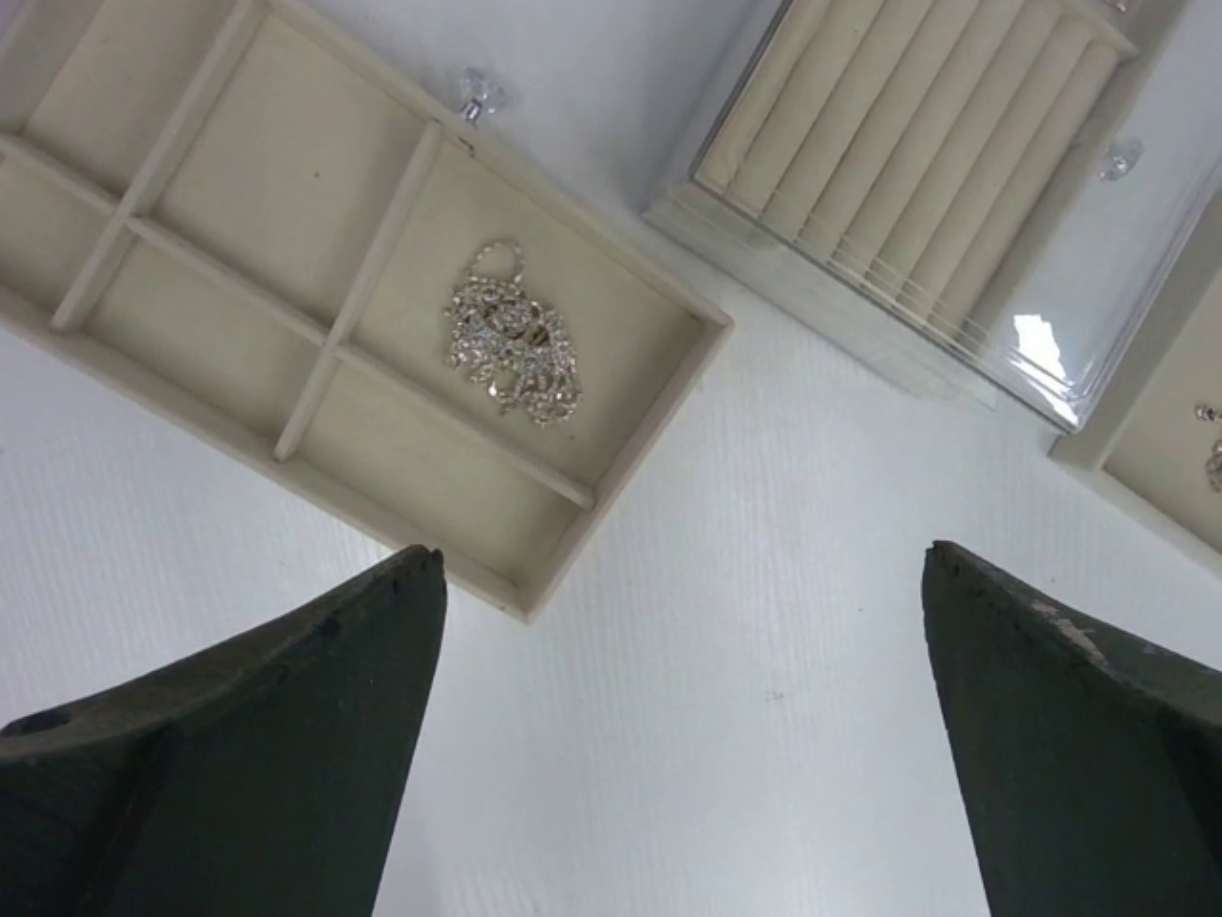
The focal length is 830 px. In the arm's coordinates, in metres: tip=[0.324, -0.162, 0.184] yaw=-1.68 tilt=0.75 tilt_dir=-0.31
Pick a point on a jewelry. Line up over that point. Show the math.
Jewelry: at (512, 342)
Spot straight below the gripper: (604, 446)
Offset right in the picture ~ -0.032 m
Offset up in the picture ~ 0.039 m
Picture right, in the arm's axes = (cos(yaw), sin(yaw)) = (cos(-1.68), sin(-1.68)) = (-0.109, -0.994)
Picture up, in the arm's axes = (-sin(yaw), cos(yaw)) = (0.994, -0.109)
Move = offset right * picture right + offset up * picture up = -0.032 * (-0.109, -0.994) + 0.039 * (0.994, -0.109) = (0.042, 0.028) m
Target = tip + move = (0.324, -0.162) + (0.042, 0.028) = (0.366, -0.134) m
Distance to move = sqrt(0.042**2 + 0.028**2) = 0.050 m
Lined up to begin with (within 0.02 m)? 0.050 >= 0.02, so no
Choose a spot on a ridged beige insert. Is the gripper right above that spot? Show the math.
Ridged beige insert: at (911, 113)
Spot straight below the gripper: (604, 446)
Offset right in the picture ~ 0.119 m
Offset up in the picture ~ 0.125 m
Picture right, in the arm's axes = (cos(yaw), sin(yaw)) = (cos(-1.68), sin(-1.68)) = (-0.109, -0.994)
Picture up, in the arm's axes = (-sin(yaw), cos(yaw)) = (0.994, -0.109)
Move = offset right * picture right + offset up * picture up = 0.119 * (-0.109, -0.994) + 0.125 * (0.994, -0.109) = (0.111, -0.132) m
Target = tip + move = (0.324, -0.162) + (0.111, -0.132) = (0.435, -0.294) m
Distance to move = sqrt(0.111**2 + (-0.132)**2) = 0.172 m
Lined up (within 0.02 m)? 0.172 >= 0.02, so no
